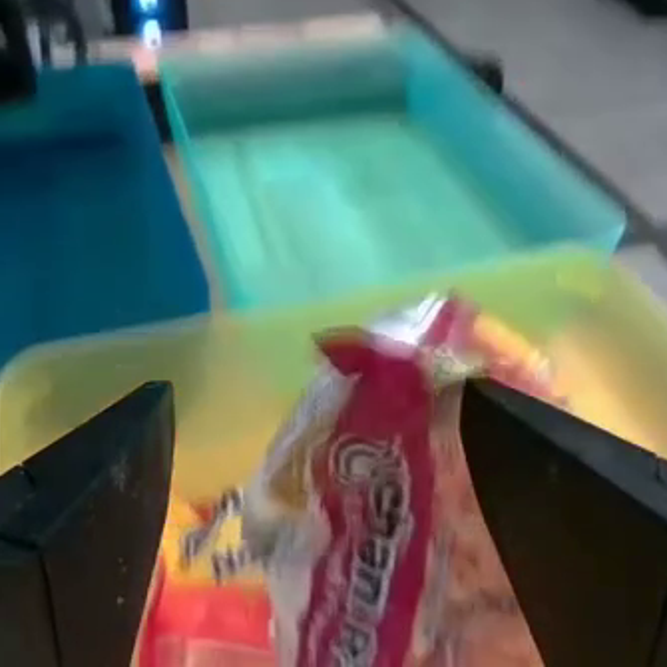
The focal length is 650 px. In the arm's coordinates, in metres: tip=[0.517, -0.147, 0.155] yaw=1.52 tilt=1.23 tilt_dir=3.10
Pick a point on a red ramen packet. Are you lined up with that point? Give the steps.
Red ramen packet: pixel (369, 546)
Going straight down, the gripper lands at: (332, 450)
Offset right in the image ≈ 0.007 m
Offset up in the image ≈ -0.011 m
Image right, in the arm's axes = (cos(yaw), sin(yaw)) = (cos(1.52), sin(1.52)) = (0.051, 0.999)
Image up, in the arm's axes = (-sin(yaw), cos(yaw)) = (-0.999, 0.051)
Move = offset right × image right + offset up × image up = 0.007 × (0.051, 0.999) + (-0.011) × (-0.999, 0.051) = (0.011, 0.006) m
Target = tip + move = (0.517, -0.147) + (0.011, 0.006) = (0.528, -0.141) m
Distance to move = √(0.011² + 0.006²) = 0.013 m
Lined up (within 0.02 m)? 0.013 < 0.02, so yes
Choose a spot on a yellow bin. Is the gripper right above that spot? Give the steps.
Yellow bin: pixel (644, 385)
Going straight down, the gripper lands at: (332, 450)
Offset right in the image ≈ 0.140 m
Offset up in the image ≈ 0.111 m
Image right, in the arm's axes = (cos(yaw), sin(yaw)) = (cos(1.52), sin(1.52)) = (0.051, 0.999)
Image up, in the arm's axes = (-sin(yaw), cos(yaw)) = (-0.999, 0.051)
Move = offset right × image right + offset up × image up = 0.140 × (0.051, 0.999) + 0.111 × (-0.999, 0.051) = (-0.104, 0.146) m
Target = tip + move = (0.517, -0.147) + (-0.104, 0.146) = (0.413, -0.001) m
Distance to move = √((-0.104)² + 0.146²) = 0.179 m
Lined up (within 0.02 m)? 0.179 ≥ 0.02, so no
